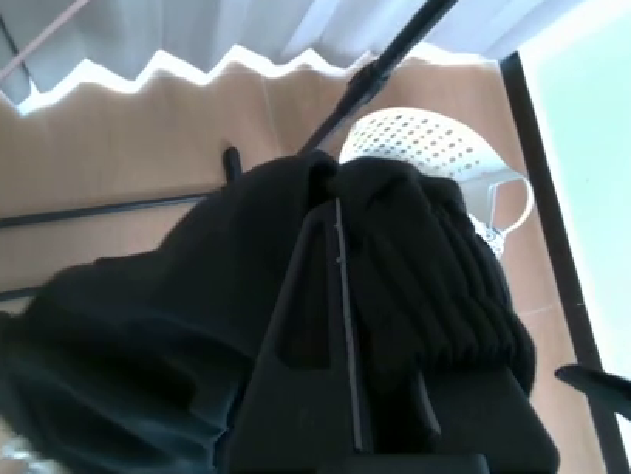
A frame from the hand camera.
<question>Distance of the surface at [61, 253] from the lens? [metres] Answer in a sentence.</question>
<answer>The distance between the camera and the surface at [61, 253] comes out to 1.17 m.</answer>
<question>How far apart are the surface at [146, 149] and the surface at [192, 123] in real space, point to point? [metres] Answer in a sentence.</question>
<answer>distance from the surface at [146, 149] to the surface at [192, 123] is roughly 0.14 m</answer>
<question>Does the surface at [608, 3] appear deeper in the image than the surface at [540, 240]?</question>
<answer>No</answer>
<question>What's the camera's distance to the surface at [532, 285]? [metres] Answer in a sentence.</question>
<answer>The surface at [532, 285] appears at a camera distance of 1.58 m.</answer>
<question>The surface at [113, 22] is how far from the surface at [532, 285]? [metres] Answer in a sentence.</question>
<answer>As the crow flies, the surface at [532, 285] to the surface at [113, 22] is 1.37 m.</answer>
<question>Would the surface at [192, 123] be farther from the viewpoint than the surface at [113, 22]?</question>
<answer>Yes</answer>
